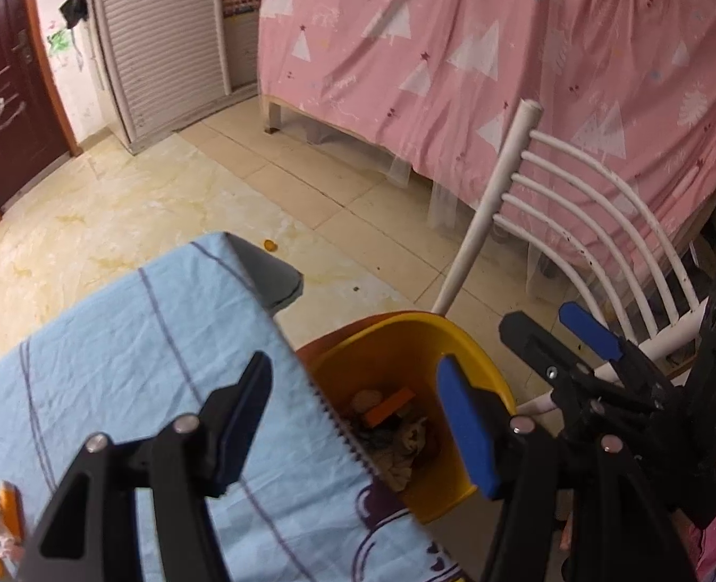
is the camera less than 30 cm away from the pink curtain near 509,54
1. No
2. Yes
1
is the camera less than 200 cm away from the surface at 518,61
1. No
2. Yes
2
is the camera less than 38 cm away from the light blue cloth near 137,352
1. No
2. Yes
2
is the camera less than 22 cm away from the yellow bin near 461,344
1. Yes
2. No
2
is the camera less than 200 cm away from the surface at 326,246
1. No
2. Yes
2
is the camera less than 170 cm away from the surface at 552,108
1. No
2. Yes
2
